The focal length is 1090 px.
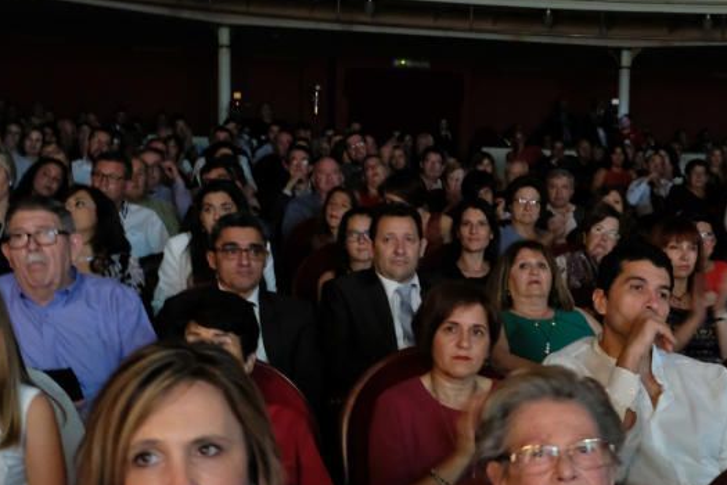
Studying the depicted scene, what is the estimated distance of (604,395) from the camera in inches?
64.9

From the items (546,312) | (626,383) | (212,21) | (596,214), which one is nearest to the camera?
(626,383)

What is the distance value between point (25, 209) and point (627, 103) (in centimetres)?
1263

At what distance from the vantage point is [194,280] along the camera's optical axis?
14.3 ft

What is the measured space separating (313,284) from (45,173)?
52.0 inches

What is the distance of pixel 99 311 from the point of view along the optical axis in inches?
125

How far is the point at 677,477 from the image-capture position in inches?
101

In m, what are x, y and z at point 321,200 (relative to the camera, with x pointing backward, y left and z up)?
(-6.50, 0.24, 0.25)

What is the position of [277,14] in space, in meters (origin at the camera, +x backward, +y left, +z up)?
(-13.52, 1.02, 2.75)

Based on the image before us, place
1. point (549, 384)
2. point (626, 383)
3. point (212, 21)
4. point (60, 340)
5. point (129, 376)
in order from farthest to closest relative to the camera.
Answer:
1. point (212, 21)
2. point (60, 340)
3. point (626, 383)
4. point (549, 384)
5. point (129, 376)

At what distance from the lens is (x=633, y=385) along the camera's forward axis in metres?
2.53

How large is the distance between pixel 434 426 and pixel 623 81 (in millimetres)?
12618

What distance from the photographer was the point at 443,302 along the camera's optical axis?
282cm

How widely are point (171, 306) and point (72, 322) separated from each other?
61 centimetres

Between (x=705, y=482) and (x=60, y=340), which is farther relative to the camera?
(x=60, y=340)

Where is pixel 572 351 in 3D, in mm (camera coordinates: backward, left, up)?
(-2859, -560, -291)

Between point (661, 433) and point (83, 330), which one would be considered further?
point (83, 330)

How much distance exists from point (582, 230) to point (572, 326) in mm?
1171

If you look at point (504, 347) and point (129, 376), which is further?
point (504, 347)

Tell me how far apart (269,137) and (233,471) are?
850cm

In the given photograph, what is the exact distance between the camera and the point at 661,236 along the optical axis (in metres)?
4.12

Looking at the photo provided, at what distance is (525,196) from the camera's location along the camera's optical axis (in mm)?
5121

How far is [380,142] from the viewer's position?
14.5 m
